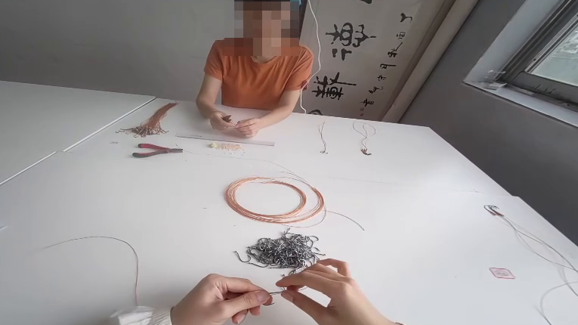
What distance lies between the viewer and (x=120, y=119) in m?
0.826

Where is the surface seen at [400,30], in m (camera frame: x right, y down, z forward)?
(0.594, -0.913, 1.579)

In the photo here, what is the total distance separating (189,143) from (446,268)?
0.730 m

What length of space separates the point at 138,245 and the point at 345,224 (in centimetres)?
38.8

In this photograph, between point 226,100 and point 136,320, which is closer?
point 136,320

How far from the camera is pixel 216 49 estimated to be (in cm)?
91.6

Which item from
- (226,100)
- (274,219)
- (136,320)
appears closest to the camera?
(136,320)

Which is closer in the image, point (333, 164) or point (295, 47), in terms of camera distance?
point (333, 164)

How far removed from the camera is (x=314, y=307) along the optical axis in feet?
0.754

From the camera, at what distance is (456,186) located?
70.4 cm

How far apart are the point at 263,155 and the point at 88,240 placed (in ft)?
1.589

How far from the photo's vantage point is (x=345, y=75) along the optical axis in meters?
1.815

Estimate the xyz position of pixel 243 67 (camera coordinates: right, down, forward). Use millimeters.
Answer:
(-168, -436, 958)

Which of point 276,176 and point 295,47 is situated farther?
point 295,47

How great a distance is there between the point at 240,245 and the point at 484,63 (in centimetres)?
153.1

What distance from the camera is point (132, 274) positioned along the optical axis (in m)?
0.304

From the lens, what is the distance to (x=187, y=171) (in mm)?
581

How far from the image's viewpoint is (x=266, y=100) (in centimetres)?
104.4

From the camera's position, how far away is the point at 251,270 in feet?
1.103

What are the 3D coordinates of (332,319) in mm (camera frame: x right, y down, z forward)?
(48, 215, 214)

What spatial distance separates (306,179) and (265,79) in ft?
1.937

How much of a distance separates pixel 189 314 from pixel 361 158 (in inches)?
27.71

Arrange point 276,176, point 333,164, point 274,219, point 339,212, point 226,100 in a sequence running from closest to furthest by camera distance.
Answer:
1. point 274,219
2. point 339,212
3. point 276,176
4. point 333,164
5. point 226,100
